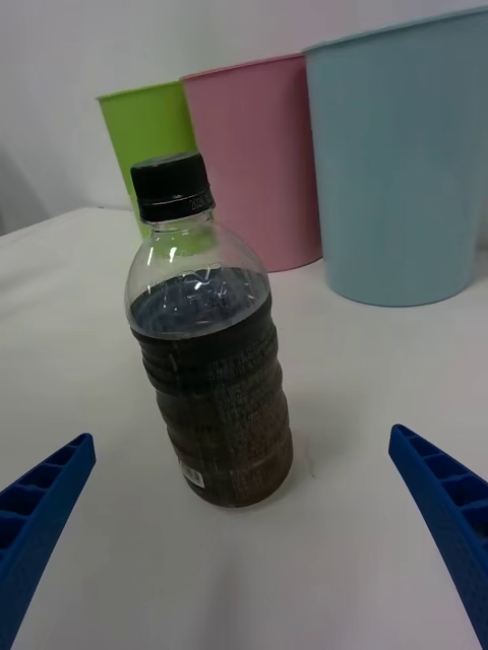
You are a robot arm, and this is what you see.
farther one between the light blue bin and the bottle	the light blue bin
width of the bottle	6.2 centimeters
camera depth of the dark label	19.1 centimeters
